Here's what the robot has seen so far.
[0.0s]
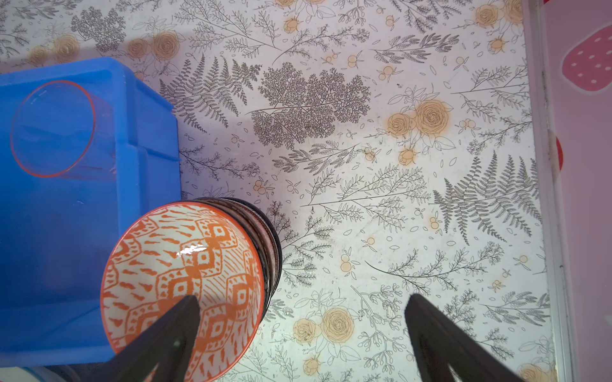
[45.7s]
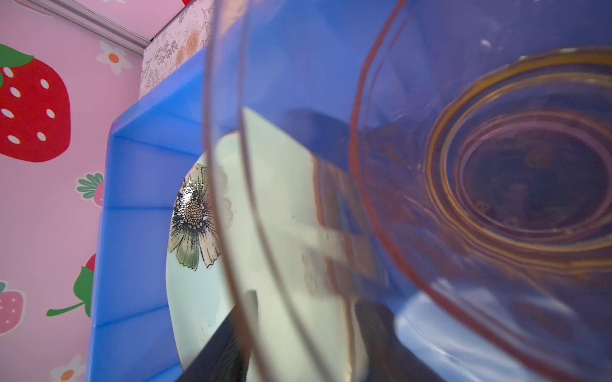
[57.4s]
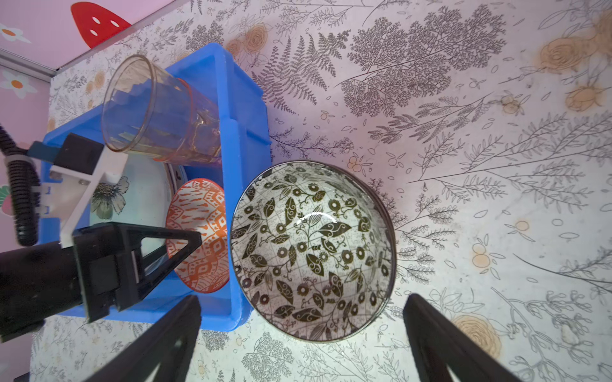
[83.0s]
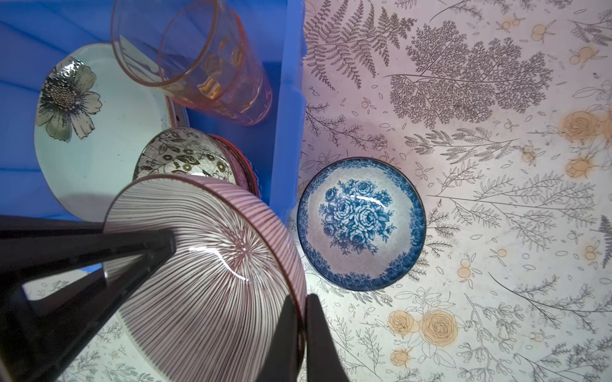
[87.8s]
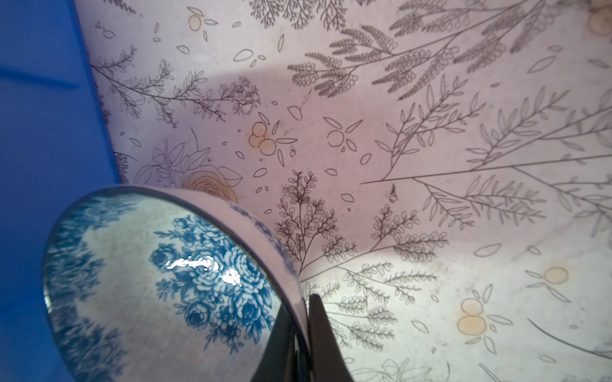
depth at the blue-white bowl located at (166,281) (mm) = 124
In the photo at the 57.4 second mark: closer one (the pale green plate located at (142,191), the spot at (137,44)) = pale green plate located at (142,191)
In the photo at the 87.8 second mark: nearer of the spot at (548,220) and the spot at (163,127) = spot at (548,220)
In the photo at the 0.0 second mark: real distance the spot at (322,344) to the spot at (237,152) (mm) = 247
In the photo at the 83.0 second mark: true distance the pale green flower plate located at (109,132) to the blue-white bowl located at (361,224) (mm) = 329
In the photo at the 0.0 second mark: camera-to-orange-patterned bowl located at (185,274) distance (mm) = 197
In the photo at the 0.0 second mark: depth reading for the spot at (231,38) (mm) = 292
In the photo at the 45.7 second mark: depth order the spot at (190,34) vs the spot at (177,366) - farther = spot at (190,34)
